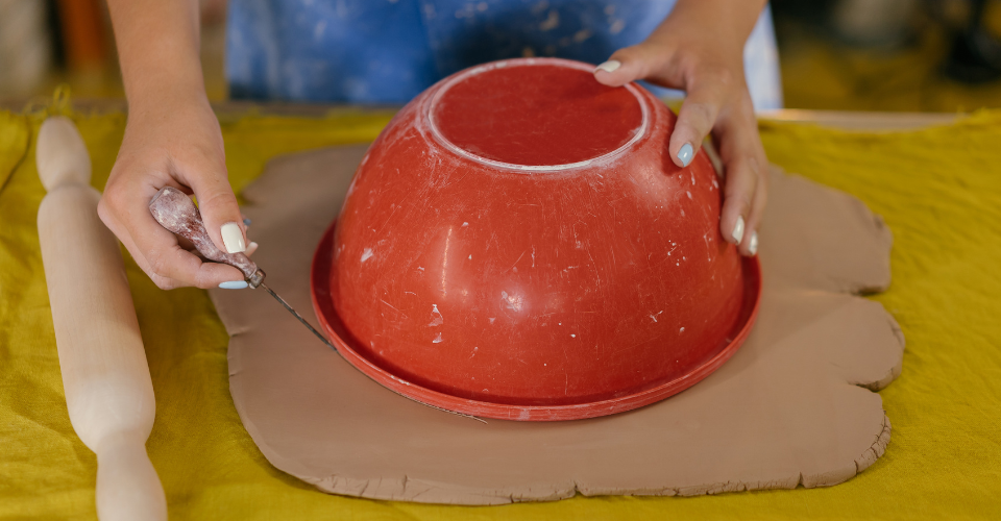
[request] the red plastic bowl at (534, 252) how wide
Tell me briefly.
[reply] The red plastic bowl at (534, 252): about 25.6 cm.
[request] Camera distance of the rolled clay sheet at (623, 453)? Tell me briefly.
[reply] Estimated at 63.3 cm.
[request] Estimate how far the rolled clay sheet at (623, 453) lies from the red plastic bowl at (534, 252) in the physical scene. Tell me briefly.
[reply] Estimated: 12.8 cm.
[request] How long is the rolled clay sheet at (623, 453), as best you can tell? Tell me briefly.
[reply] Approximately 40.3 cm.
